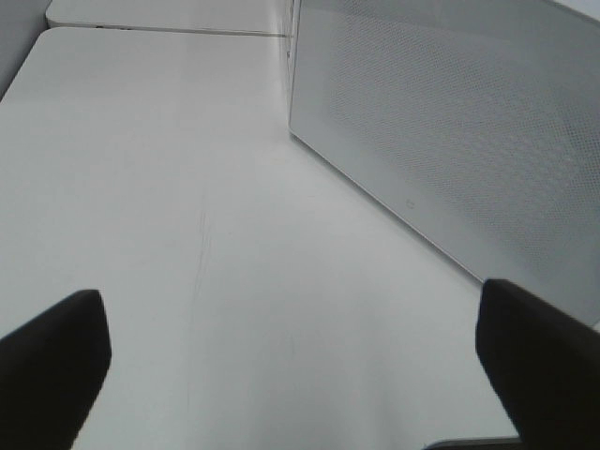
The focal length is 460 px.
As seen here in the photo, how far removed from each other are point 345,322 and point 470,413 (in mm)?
112

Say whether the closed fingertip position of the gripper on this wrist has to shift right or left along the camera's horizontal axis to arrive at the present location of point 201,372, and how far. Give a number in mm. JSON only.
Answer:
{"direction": "left", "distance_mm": 74}

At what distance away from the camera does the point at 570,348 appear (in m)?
0.086

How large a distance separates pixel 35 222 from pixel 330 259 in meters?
0.278

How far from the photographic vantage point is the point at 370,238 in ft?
1.462

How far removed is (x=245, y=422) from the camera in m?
0.332

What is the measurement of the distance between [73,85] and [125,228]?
0.807ft

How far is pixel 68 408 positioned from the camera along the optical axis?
10.1cm

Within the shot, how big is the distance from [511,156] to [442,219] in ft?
0.350

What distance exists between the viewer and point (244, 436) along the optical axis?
32.6cm

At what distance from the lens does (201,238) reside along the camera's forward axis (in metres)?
0.436

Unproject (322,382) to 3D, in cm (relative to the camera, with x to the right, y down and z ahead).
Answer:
(1.8, 13.5, 35.4)

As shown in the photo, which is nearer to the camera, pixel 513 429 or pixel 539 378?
pixel 539 378

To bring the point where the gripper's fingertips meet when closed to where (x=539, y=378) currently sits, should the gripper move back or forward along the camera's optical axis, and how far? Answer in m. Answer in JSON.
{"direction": "back", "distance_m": 0.024}

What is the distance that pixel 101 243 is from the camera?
426 millimetres

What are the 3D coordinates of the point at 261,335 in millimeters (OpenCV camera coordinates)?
(-30, 106, 376)

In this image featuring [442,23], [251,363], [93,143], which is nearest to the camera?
[442,23]

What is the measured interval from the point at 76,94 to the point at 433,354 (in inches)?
19.44

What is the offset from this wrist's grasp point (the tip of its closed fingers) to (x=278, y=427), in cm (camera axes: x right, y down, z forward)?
(-1.4, 12.7, 21.0)

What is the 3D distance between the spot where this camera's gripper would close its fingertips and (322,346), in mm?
266

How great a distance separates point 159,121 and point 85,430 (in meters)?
0.335

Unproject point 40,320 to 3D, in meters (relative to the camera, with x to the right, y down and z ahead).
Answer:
(-0.054, 0.024, 0.099)

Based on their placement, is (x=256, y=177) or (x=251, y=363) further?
(x=256, y=177)

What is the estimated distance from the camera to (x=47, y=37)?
64.1 centimetres

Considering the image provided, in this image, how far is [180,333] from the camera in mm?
373

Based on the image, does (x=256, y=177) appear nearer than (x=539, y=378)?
No

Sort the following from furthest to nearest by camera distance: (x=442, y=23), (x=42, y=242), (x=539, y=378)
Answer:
(x=42, y=242), (x=442, y=23), (x=539, y=378)
